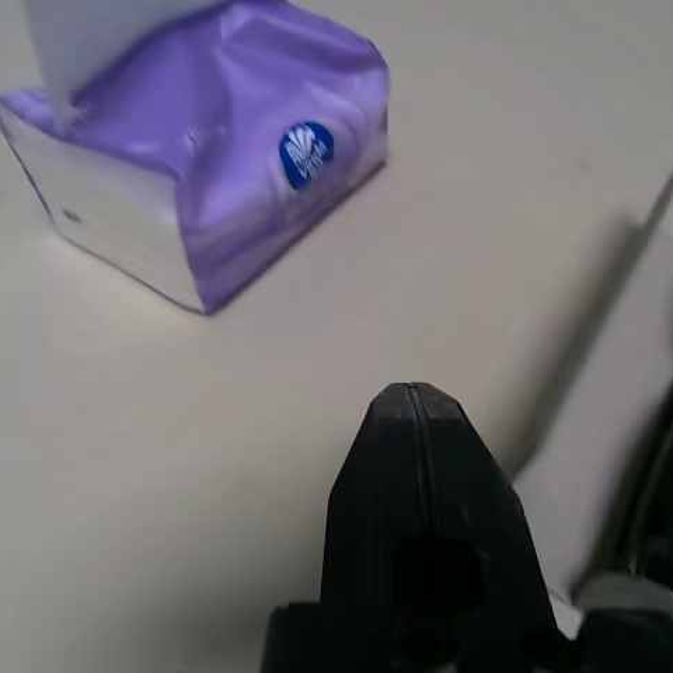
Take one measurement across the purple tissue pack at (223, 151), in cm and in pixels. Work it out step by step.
Actual size ≈ 14.0 cm
Edge pixels: (55, 224), (387, 81)
Apparent size = sqrt((387 - 55)^2 + (224 - 81)^2) = 361 px
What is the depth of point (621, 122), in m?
0.27
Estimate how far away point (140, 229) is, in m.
0.18
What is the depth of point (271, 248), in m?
0.20
